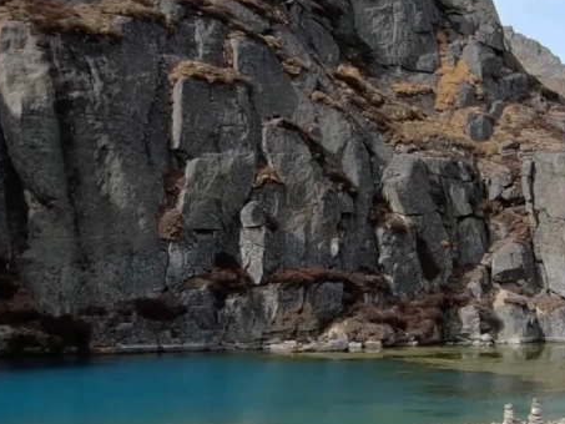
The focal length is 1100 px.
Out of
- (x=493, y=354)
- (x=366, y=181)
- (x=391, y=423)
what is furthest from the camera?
(x=366, y=181)

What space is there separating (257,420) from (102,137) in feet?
127

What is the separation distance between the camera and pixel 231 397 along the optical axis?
40270mm

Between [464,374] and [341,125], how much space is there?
30423 millimetres

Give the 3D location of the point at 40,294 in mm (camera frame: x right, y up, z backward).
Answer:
(-12478, -4570, -65303)

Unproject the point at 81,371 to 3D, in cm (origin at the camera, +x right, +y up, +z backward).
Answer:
(-833, -704, -5225)

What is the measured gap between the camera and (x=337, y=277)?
71.1 meters

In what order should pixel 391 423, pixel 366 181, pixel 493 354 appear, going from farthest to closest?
1. pixel 366 181
2. pixel 493 354
3. pixel 391 423

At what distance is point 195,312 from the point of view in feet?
221

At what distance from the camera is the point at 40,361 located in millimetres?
57962

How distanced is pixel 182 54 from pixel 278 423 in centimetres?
4571

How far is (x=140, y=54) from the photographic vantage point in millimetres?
72362

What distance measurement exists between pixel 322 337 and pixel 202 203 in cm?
1079

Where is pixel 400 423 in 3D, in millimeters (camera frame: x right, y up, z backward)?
(3454, -6105, -31910)

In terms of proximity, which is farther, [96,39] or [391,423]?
[96,39]

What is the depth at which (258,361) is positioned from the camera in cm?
5884

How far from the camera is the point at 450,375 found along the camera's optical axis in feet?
158

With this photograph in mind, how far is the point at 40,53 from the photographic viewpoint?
2743 inches

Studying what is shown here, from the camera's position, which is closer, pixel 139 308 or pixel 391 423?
pixel 391 423

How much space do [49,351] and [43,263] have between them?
17.5 feet

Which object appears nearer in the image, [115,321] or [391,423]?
[391,423]

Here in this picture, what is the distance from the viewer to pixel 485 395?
39.7 metres

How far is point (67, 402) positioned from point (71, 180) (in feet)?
103
